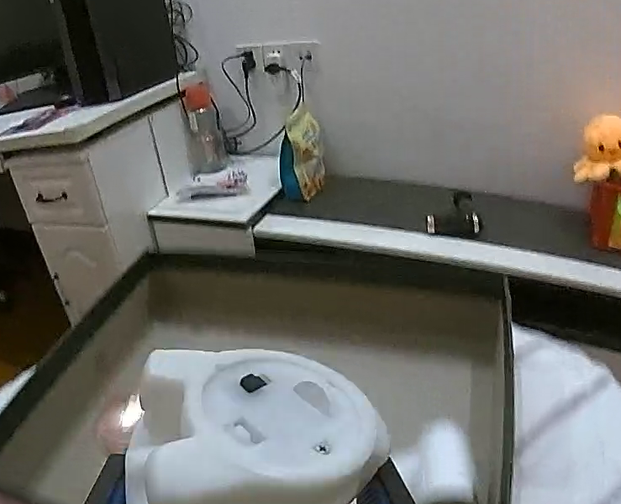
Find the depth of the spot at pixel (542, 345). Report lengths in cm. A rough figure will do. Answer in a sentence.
In camera coordinates, the spot at pixel (542, 345) has a depth of 36 centimeters.
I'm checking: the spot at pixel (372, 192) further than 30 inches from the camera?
Yes.
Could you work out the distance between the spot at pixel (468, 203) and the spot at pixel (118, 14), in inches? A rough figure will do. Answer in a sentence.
A straight line from the spot at pixel (468, 203) to the spot at pixel (118, 14) would be 39 inches long.
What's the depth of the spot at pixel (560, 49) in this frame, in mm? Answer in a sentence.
Looking through the camera, the spot at pixel (560, 49) is about 1093 millimeters away.
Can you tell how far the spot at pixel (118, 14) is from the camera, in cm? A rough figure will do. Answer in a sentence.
The estimated depth of the spot at pixel (118, 14) from the camera is 119 centimeters.
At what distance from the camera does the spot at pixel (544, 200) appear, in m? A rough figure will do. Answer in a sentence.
The z-distance from the camera to the spot at pixel (544, 200) is 1.29 meters.
